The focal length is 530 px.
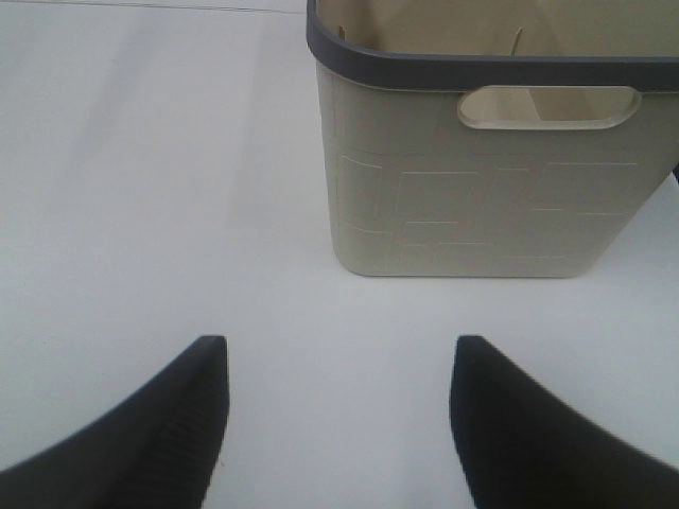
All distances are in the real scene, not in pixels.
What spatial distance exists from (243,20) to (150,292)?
0.35 metres

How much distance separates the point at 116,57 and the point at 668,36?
472 millimetres

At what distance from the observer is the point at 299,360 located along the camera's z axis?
0.33 metres

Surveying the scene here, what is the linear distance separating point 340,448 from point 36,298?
22.2 cm

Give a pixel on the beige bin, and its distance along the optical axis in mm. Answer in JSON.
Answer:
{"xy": [477, 180], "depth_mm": 282}

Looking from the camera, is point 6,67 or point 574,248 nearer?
point 574,248

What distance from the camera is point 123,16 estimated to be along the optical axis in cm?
58.2

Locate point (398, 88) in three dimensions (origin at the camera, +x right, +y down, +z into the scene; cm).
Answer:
(2.5, -6.4, 22.9)

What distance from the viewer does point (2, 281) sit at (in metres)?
0.36

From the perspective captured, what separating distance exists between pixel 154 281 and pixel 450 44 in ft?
1.04

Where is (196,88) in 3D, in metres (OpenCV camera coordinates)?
(-0.135, -0.139, 0.503)

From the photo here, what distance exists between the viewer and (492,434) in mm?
95

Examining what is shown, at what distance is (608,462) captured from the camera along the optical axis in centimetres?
7.1

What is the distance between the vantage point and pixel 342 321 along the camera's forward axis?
0.35 metres

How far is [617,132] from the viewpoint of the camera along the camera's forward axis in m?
0.25

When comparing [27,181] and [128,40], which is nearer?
[27,181]

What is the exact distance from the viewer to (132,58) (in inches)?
20.90
